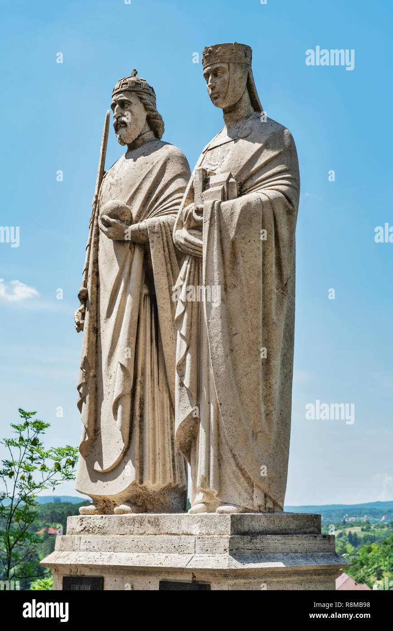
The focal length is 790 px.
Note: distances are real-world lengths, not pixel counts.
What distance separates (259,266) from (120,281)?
74.3 inches

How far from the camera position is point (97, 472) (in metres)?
8.00

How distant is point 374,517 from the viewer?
23.7 metres

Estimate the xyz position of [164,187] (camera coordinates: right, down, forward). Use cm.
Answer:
(-34, -134, 831)

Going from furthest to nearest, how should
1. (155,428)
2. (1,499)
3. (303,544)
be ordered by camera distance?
(1,499) → (155,428) → (303,544)

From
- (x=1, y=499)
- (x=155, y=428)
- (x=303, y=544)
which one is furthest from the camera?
(x=1, y=499)

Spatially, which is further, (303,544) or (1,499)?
(1,499)

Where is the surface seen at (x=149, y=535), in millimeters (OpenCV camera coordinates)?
(-407, 1896, 6863)

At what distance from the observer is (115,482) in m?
7.79

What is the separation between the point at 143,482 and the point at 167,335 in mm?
1437

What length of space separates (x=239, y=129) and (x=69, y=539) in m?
4.21

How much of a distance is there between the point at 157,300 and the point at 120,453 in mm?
1535

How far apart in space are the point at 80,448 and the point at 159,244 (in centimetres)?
226

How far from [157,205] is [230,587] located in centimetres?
399

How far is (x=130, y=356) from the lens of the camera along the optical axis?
7.86 meters

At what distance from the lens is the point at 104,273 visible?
8.38 metres

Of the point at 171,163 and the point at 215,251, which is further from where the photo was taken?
the point at 171,163

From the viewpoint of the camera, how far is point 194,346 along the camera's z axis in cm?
706

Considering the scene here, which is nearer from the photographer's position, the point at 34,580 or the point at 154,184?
the point at 154,184

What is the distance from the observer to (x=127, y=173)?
8.53 meters

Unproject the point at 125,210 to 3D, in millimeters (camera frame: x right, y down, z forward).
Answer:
(-728, -1076, 8188)

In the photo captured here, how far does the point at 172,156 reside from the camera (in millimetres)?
8438
